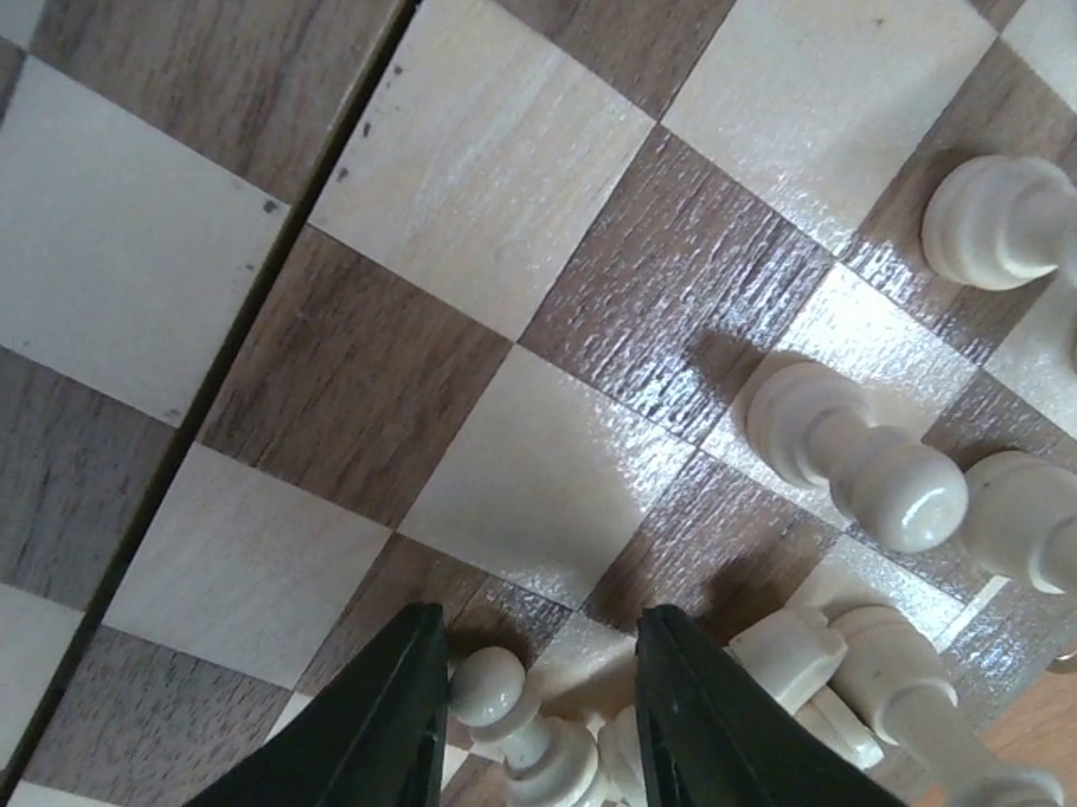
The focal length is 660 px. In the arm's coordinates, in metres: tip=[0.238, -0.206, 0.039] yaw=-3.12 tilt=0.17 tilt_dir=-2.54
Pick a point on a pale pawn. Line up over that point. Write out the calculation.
Pale pawn: at (813, 429)
Going straight down, the gripper lands at: (539, 630)
Gap right in the image ~ 0.033 m
Gap up in the image ~ 0.034 m
Image right, in the arm's axes = (cos(yaw), sin(yaw)) = (cos(-3.12), sin(-3.12)) = (-1.000, -0.022)
Image up, in the arm's axes = (-sin(yaw), cos(yaw)) = (0.022, -1.000)
Move = gap right * image right + gap up * image up = 0.033 * (-1.000, -0.022) + 0.034 * (0.022, -1.000) = (-0.032, -0.035) m
Target = tip + move = (0.238, -0.206) + (-0.032, -0.035) = (0.206, -0.241) m
Distance to move = sqrt((-0.032)**2 + (-0.035)**2) = 0.047 m
Already lined up (within 0.02 m)? 0.047 >= 0.02, so no
